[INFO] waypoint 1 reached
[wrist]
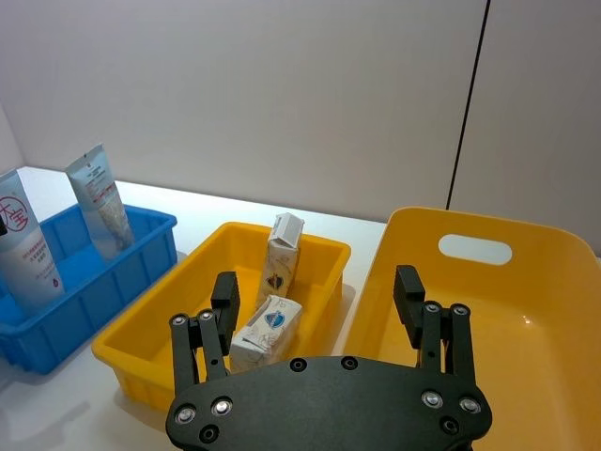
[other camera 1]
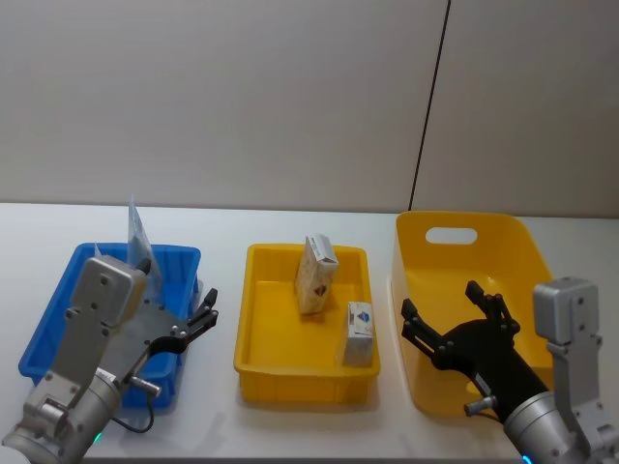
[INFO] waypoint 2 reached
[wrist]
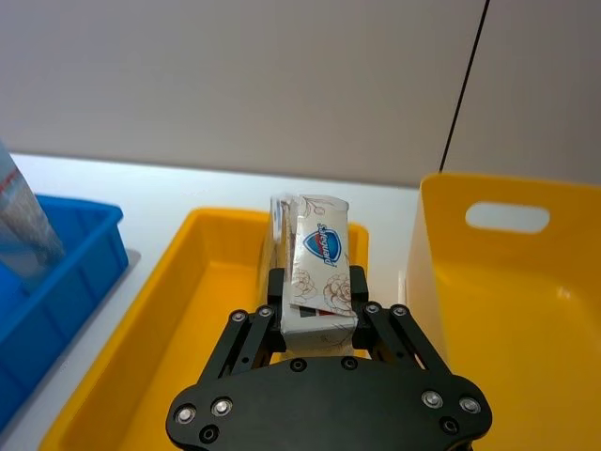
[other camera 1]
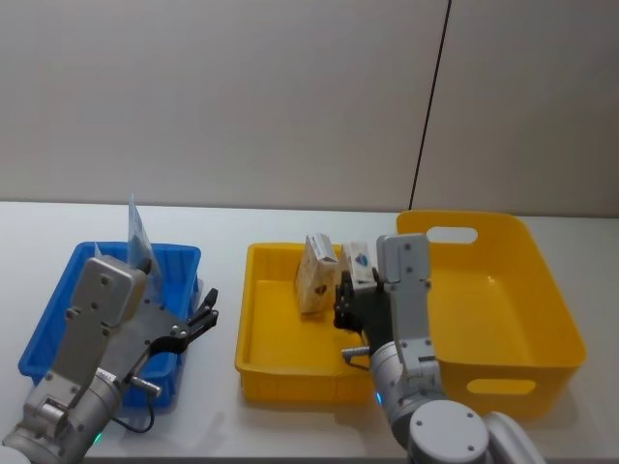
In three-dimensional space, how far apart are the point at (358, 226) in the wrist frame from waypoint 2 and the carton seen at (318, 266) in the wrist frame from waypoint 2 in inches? 8.6 inches
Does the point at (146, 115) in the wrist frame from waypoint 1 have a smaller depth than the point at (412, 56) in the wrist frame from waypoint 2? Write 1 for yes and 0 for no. 0
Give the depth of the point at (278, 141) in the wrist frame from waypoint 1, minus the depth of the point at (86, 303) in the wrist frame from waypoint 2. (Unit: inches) 11.2 inches
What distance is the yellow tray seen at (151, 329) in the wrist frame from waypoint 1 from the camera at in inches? 15.1 inches
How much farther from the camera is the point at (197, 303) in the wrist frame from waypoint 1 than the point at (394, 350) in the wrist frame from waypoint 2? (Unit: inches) 12.8 inches
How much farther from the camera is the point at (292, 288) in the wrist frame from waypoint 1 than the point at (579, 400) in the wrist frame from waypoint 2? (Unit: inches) 7.2 inches
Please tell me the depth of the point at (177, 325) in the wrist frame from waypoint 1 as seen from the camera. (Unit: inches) 5.8 inches
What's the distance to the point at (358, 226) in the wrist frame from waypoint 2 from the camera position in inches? 14.2 inches
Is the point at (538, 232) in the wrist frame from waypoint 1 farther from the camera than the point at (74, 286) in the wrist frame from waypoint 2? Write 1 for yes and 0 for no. 1
